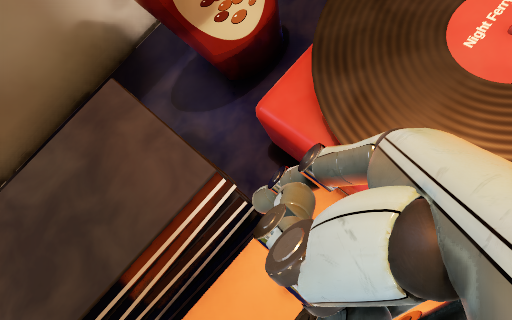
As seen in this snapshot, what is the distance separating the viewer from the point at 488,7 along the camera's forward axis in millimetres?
338

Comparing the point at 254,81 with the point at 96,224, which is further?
the point at 254,81

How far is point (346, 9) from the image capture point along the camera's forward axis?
1.246ft

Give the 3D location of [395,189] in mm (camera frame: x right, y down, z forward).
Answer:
(35, 7, 112)

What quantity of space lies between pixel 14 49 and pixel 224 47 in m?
0.241

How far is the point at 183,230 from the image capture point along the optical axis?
0.338 m

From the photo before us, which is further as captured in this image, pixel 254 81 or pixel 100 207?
pixel 254 81

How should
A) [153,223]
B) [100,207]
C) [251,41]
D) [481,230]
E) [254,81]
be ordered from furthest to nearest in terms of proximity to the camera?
[254,81] → [251,41] → [100,207] → [153,223] → [481,230]

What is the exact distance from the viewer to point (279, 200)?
18.9cm

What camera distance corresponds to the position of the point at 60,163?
0.371 meters

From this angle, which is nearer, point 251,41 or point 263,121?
point 263,121

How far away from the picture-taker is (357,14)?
1.227 ft

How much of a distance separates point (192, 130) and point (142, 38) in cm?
18.7

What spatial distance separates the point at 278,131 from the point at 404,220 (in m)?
0.277

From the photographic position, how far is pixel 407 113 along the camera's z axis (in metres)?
0.324

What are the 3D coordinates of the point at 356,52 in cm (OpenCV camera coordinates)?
(8.2, -8.7, 35.9)

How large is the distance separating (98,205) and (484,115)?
289 mm

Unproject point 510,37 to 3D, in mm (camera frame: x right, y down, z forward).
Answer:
(186, -89, 322)

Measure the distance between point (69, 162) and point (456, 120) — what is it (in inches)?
11.94

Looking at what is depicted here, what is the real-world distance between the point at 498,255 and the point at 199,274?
34.6cm

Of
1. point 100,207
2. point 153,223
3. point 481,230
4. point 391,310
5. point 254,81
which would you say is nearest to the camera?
point 481,230

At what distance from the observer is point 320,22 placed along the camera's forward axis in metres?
0.383

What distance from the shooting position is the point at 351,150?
0.171 m
